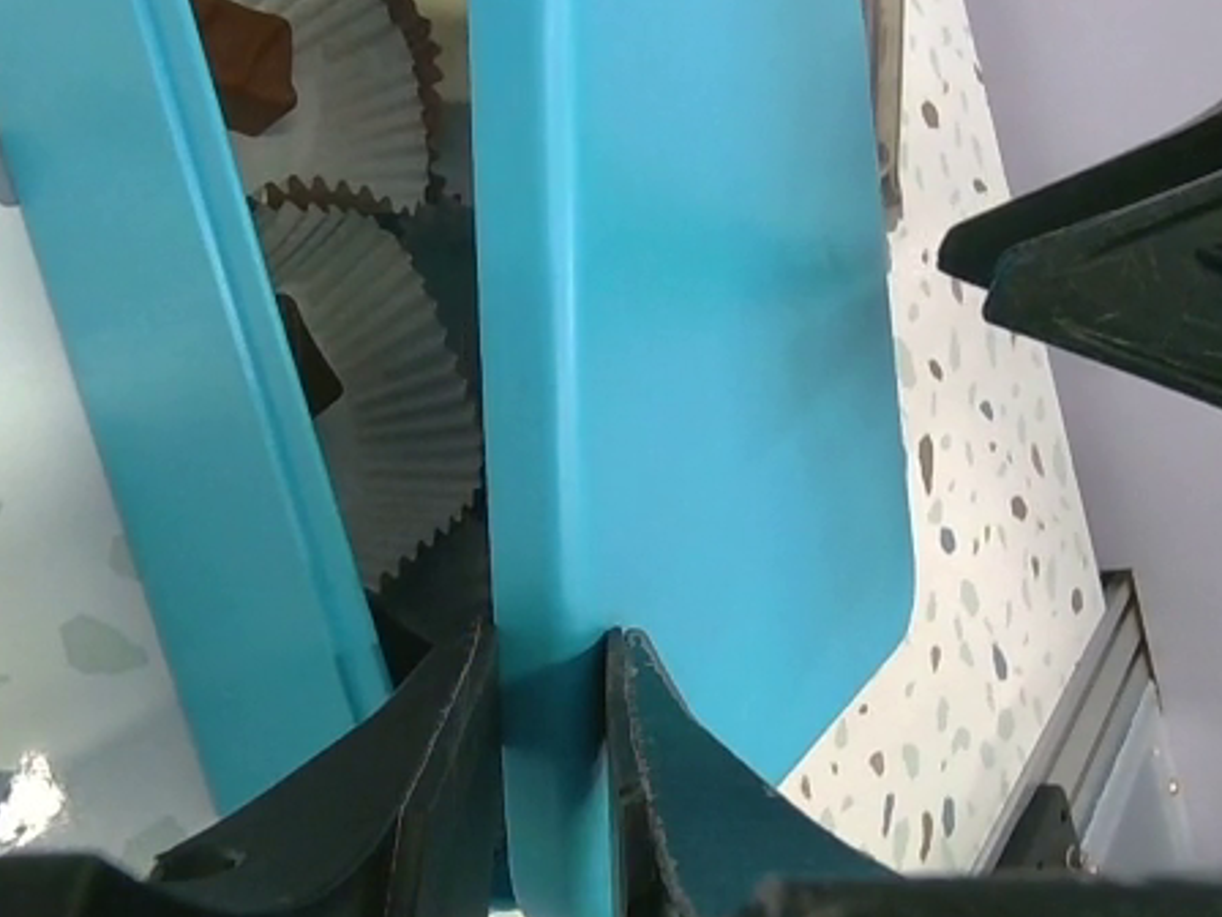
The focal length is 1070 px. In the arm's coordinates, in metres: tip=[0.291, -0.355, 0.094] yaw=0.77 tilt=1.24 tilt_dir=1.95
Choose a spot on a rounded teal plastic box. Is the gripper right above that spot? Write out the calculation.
Rounded teal plastic box: at (691, 424)
Spot straight below the gripper: (241, 667)
Offset right in the image: about 0.023 m
Offset up in the image: about 0.035 m
Image right, in the arm's axes = (cos(yaw), sin(yaw)) = (cos(0.77), sin(0.77)) = (0.718, 0.696)
Image up, in the arm's axes = (-sin(yaw), cos(yaw)) = (-0.696, 0.718)
Move = offset right * image right + offset up * image up = 0.023 * (0.718, 0.696) + 0.035 * (-0.696, 0.718) = (-0.008, 0.041) m
Goal = tip + move = (0.291, -0.355) + (-0.008, 0.041) = (0.283, -0.314) m
Distance to move = sqrt((-0.008)^2 + 0.041^2) = 0.042 m
Lined up (within 0.02 m)? 0.042 >= 0.02, so no
